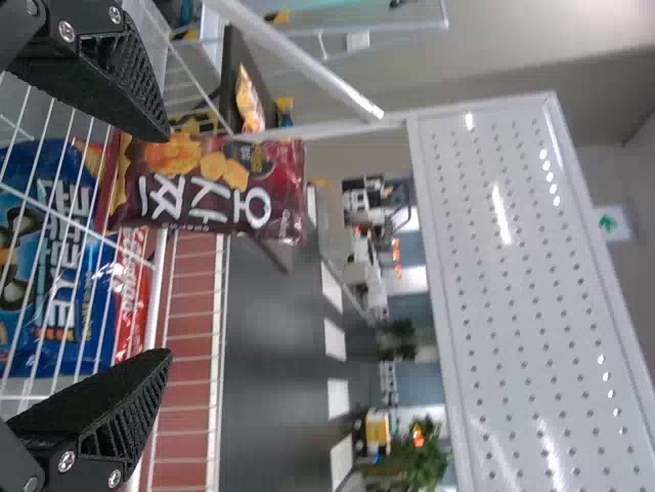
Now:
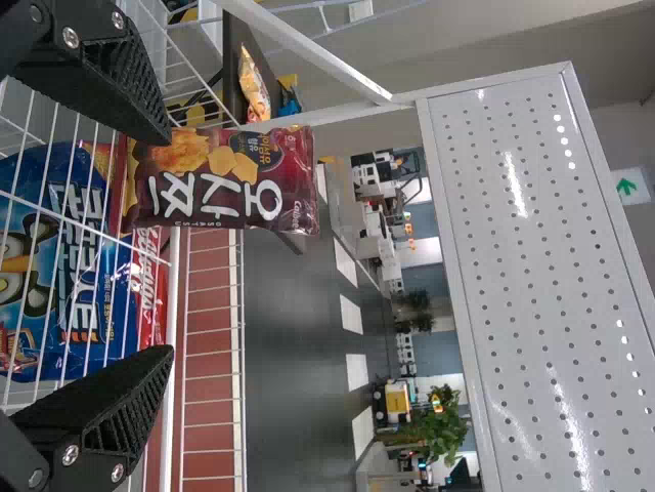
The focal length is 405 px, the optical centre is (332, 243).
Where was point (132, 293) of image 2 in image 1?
[113, 294]
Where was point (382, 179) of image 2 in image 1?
[371, 206]
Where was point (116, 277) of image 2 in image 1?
[97, 276]
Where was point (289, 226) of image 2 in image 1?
[276, 234]
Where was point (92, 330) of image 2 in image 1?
[68, 328]
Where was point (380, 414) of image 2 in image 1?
[359, 444]
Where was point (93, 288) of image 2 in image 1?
[73, 286]
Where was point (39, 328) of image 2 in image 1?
[13, 323]
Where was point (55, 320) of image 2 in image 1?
[31, 316]
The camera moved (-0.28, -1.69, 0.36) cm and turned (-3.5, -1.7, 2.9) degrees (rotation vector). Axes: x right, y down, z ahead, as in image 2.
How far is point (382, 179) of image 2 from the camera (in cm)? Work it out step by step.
Same point in image 1: (371, 206)
Lens distortion: small
Without the rotation = (371, 206) rotated by (3.5, 1.7, -2.9) degrees = (381, 178)
Shift in x = 381 − 382 = -1 px, too small to triangulate
Depth by eye ≈ 774.5 cm
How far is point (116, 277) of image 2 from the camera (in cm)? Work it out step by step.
Same point in image 1: (97, 276)
Lens distortion: small
Without the rotation = (97, 276) rotated by (3.5, 1.7, -2.9) degrees = (115, 262)
Shift in y = 262 − 277 = -15 px
Pixels from centre = 262 − 243 = 19 px
Depth = (focal length × move down − pixels from centre × move ahead) / shift = (405 × (-1.69) − 19 × 0.36) / (-15) = (-684.45 − 6.84) / (-15) = -691.29 / (-15) = 46.1 cm
